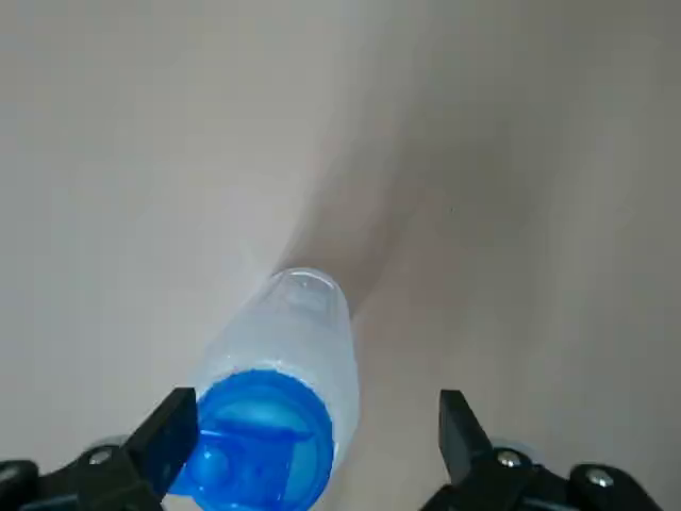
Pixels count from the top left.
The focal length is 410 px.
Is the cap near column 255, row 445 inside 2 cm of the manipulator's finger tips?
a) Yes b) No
b)
